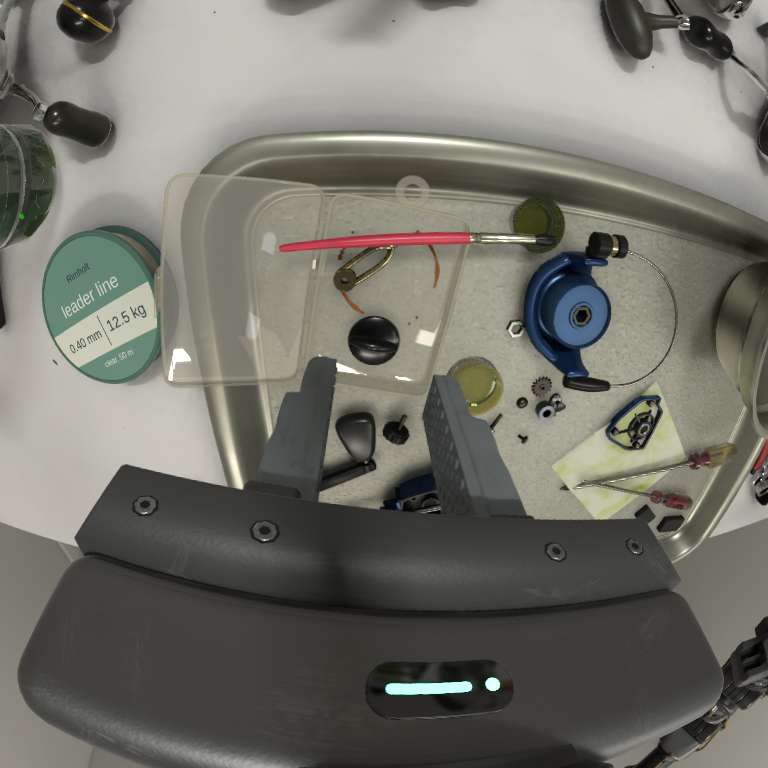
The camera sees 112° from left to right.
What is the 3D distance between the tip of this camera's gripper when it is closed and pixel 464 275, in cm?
7.7

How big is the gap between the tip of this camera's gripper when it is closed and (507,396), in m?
0.100

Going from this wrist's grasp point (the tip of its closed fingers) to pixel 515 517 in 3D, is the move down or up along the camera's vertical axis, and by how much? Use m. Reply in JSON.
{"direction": "down", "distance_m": 0.029}

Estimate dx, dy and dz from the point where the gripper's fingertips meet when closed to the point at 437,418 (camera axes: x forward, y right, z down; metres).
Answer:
(-0.018, 0.019, 0.010)

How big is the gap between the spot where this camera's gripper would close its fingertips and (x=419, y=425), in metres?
0.081

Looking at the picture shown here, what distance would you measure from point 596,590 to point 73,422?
0.314 metres

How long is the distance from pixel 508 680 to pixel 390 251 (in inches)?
6.67

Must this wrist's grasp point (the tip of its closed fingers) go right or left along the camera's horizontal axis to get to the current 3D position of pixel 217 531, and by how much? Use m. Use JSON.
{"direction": "left", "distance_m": 0.025}

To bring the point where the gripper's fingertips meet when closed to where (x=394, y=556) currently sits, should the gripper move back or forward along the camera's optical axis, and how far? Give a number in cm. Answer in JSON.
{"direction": "back", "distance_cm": 9.6}

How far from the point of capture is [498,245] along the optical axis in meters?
0.180

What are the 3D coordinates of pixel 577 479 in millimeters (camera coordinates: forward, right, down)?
(253, 139, 69)

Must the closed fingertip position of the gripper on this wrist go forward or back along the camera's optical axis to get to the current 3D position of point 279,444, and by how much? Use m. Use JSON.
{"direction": "back", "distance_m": 0.058}

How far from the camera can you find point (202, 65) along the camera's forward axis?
13.2 cm

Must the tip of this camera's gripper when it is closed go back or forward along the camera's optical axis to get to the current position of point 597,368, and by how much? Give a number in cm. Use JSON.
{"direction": "forward", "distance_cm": 6.1}

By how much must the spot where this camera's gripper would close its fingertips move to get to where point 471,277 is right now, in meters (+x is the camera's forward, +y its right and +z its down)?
(0.035, 0.045, -0.055)

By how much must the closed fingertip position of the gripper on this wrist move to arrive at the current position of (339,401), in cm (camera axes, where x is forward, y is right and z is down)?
(6.6, -2.4, 0.8)

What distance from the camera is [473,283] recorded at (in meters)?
0.189

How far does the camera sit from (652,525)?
296mm

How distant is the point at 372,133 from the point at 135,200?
0.129 m

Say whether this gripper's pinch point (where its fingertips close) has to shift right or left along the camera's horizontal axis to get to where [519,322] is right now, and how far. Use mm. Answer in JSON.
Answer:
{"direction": "right", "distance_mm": 72}
